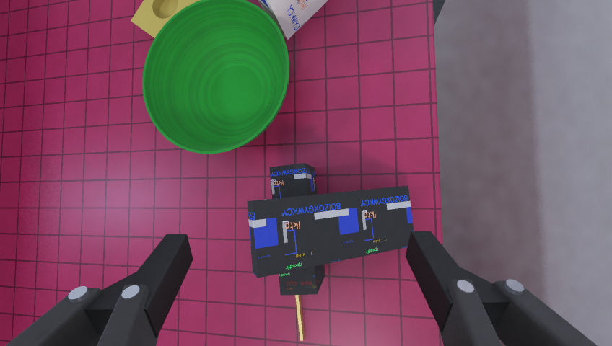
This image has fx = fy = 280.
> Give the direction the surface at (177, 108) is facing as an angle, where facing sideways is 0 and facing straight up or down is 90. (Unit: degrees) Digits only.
34
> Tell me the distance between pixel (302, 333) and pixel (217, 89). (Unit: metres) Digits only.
0.331
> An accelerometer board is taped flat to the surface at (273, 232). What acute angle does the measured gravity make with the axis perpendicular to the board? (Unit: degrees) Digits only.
34
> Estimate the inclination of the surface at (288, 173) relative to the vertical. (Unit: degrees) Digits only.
90
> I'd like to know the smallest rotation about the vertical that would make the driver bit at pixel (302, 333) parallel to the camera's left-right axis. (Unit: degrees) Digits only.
83
